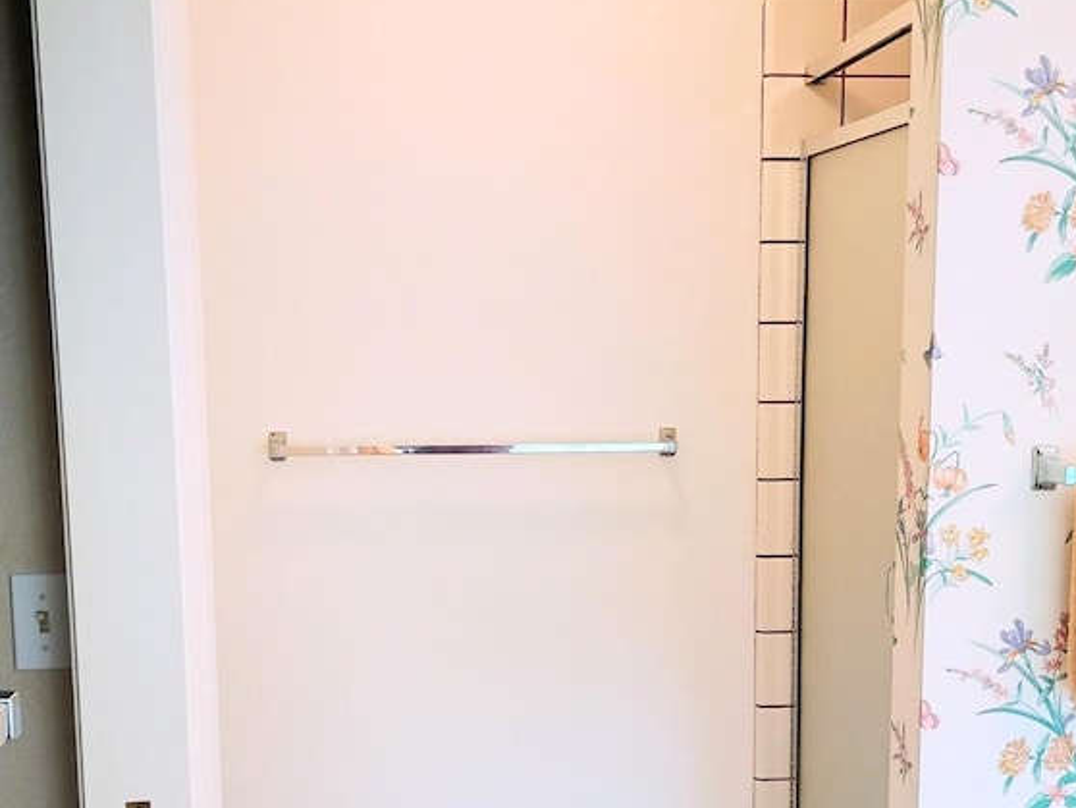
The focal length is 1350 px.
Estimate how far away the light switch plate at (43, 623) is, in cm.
151.9
